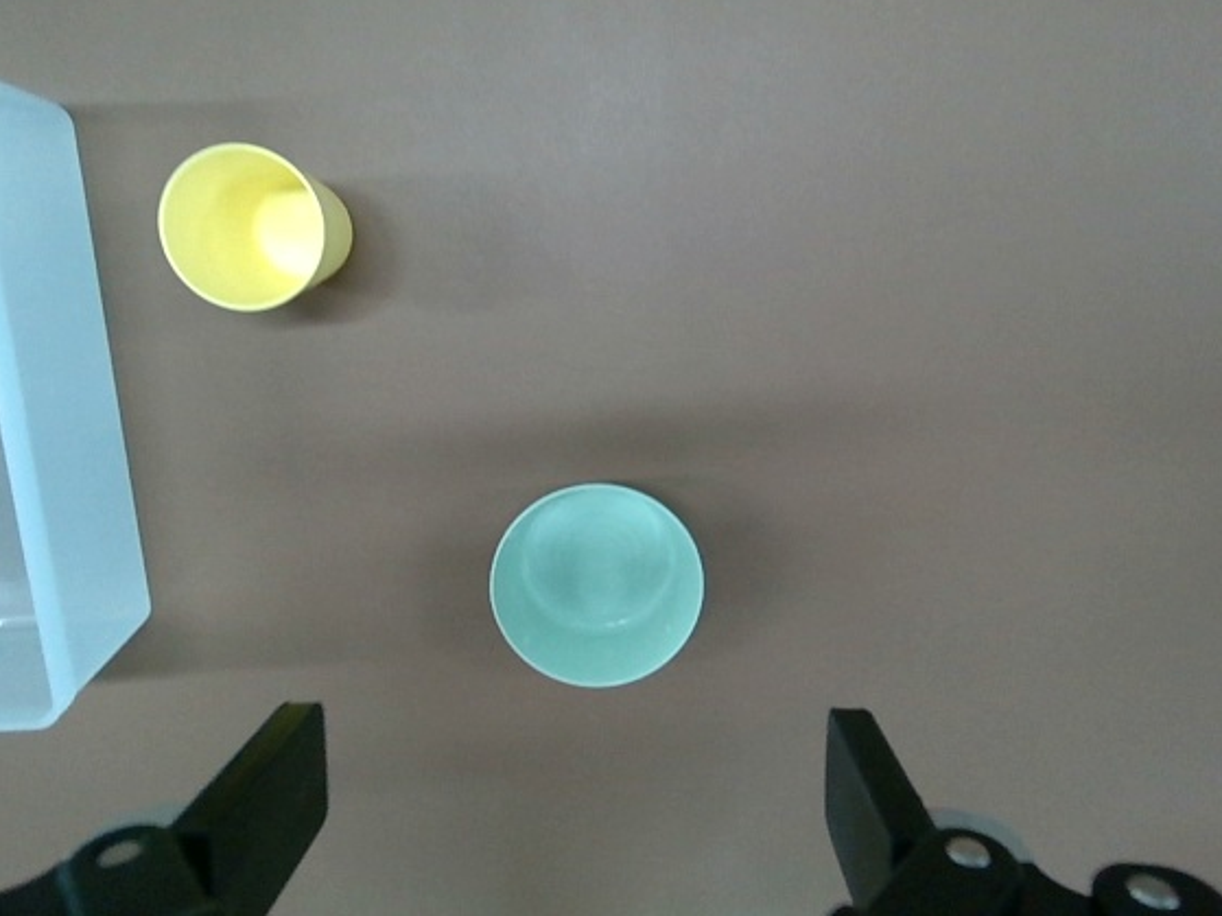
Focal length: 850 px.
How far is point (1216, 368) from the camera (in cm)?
50.9
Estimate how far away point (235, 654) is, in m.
0.527
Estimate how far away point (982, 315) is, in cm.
49.9
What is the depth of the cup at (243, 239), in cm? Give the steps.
True size: about 8.4 cm
Edges: (206, 297), (293, 163)
Size in pixels = sqrt((293 - 206)^2 + (297 - 163)^2) = 160 px
Distance = focal length * true size / size in pixels = 850 * 8.4 / 160 = 44.6 cm
